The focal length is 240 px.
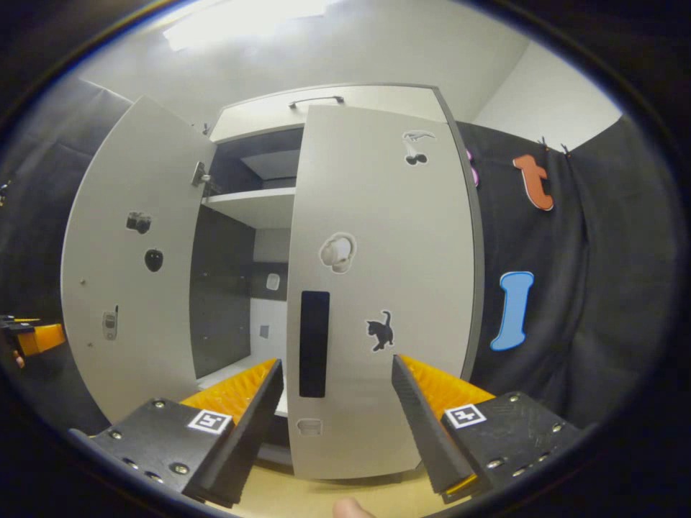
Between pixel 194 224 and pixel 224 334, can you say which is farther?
pixel 224 334

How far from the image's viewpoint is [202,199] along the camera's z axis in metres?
0.39

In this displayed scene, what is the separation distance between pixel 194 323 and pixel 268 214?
1.056 ft

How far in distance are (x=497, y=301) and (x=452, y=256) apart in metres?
0.55

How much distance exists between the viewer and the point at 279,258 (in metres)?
0.65

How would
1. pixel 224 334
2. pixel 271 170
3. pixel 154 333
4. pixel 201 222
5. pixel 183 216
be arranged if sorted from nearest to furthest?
pixel 154 333, pixel 183 216, pixel 201 222, pixel 224 334, pixel 271 170

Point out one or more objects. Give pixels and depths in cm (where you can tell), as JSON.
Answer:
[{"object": "dark vertical handle", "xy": [314, 344]}, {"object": "shelf", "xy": [252, 204], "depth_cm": 43.1}]

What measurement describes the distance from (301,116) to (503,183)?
2.393 ft

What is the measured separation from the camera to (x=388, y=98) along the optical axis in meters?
0.37

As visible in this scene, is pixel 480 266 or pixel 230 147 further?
pixel 230 147

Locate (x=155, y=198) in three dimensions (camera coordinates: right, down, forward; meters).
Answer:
(-0.292, -0.111, 0.254)

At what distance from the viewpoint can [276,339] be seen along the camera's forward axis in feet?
2.07

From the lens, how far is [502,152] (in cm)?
66.9

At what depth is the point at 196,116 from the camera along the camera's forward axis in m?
0.62

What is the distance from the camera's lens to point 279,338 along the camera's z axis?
0.63 meters

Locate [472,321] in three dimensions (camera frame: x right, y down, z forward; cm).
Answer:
(18.9, 10.3, 29.1)

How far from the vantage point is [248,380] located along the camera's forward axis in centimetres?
10.6

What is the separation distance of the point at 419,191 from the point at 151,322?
0.46 meters
